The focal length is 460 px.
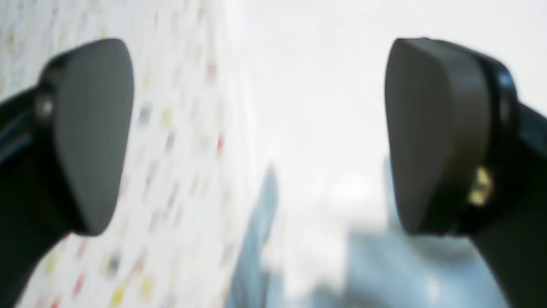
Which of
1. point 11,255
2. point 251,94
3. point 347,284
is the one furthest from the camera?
point 251,94

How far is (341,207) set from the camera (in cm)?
27.9

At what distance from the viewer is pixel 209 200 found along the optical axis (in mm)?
322

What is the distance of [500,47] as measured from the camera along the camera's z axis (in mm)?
260

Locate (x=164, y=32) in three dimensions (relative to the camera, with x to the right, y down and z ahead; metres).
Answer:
(-0.096, -0.107, 0.393)

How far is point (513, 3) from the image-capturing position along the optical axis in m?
0.263

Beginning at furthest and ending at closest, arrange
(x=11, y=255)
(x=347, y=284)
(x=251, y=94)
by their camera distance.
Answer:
1. (x=251, y=94)
2. (x=347, y=284)
3. (x=11, y=255)

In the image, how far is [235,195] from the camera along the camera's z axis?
12.34 inches

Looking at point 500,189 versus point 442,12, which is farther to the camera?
point 442,12

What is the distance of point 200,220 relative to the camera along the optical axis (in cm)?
32.0

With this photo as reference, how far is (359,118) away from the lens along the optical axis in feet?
0.947

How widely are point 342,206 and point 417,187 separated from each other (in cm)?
19.4

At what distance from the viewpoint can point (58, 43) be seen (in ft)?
1.498

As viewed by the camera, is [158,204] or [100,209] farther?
[158,204]

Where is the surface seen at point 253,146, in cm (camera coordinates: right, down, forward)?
(-1.4, -0.6, 31.8)

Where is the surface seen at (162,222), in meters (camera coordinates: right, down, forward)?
(-0.079, 0.048, 0.335)

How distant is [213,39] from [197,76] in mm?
33

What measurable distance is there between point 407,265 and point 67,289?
0.251m

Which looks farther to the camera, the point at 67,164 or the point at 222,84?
the point at 222,84

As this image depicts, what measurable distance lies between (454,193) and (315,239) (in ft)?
0.685

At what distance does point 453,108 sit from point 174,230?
0.279 m

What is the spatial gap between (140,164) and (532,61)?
27.6 cm

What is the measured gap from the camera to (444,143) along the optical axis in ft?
0.247
